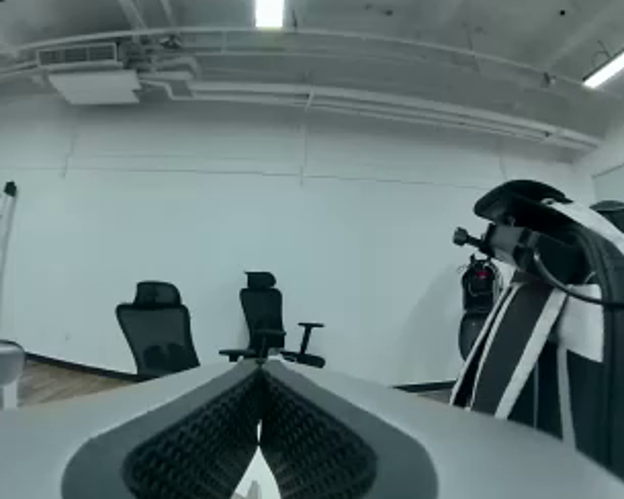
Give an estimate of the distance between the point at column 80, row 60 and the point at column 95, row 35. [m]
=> 0.34 metres
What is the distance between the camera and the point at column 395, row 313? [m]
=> 2.99 metres
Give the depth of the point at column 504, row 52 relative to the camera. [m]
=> 2.89 metres
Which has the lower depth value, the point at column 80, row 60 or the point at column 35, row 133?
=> The point at column 80, row 60
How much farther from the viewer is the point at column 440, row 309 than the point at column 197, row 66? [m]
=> 0.76 metres
